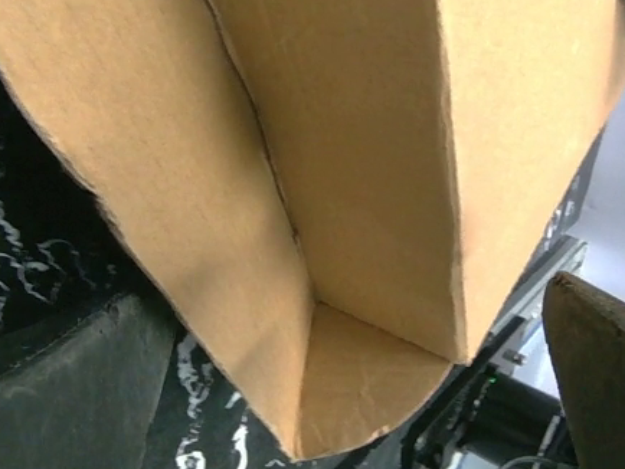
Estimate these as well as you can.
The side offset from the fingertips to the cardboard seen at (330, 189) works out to 0.7 centimetres left.
